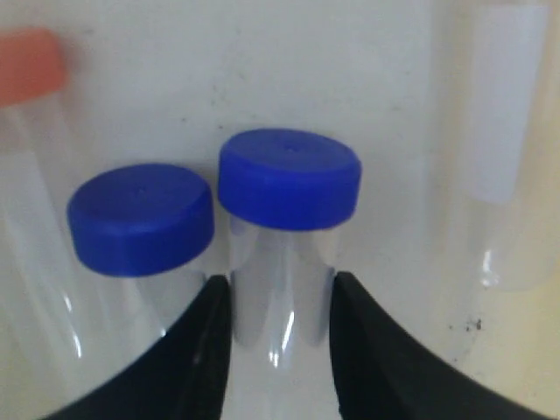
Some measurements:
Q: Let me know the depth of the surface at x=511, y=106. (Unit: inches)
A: 4.3
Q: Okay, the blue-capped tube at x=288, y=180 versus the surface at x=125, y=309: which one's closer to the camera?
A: blue-capped tube at x=288, y=180
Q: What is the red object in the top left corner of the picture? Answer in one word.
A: Cap
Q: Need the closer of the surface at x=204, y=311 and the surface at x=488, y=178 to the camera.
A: surface at x=204, y=311
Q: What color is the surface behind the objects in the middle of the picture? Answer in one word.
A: White
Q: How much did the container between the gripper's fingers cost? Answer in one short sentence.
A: I can't tell its price from the photo.
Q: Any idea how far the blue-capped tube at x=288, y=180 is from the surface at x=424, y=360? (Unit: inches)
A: 1.6
